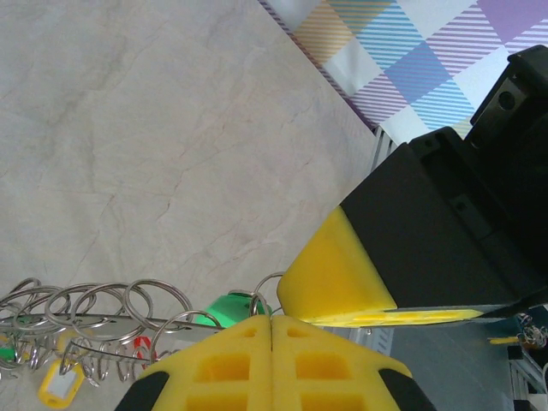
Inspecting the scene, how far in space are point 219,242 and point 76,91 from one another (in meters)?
0.20

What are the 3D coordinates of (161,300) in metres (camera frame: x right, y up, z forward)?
(-0.097, -0.084, 0.301)

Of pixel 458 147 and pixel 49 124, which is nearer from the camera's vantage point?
pixel 458 147

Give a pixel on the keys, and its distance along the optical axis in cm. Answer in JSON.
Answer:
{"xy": [62, 382], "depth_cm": 22.7}

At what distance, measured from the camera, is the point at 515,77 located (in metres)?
0.10

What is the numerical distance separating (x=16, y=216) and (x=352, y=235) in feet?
0.88

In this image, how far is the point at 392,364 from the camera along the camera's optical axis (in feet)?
0.21

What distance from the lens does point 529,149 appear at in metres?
0.10

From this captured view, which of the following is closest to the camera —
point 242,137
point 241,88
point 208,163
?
point 208,163

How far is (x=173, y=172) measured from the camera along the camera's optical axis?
1.176 feet

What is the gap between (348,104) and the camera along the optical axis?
0.72m

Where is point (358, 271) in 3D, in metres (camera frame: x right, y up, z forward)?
(0.026, -0.019, 0.099)

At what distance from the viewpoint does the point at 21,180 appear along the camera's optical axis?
0.875 feet

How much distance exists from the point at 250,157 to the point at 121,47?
0.637ft

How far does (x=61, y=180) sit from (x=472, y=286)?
1.007ft

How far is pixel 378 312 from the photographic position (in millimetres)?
98

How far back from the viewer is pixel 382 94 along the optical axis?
2.247ft

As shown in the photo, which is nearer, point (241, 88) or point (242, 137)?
point (242, 137)
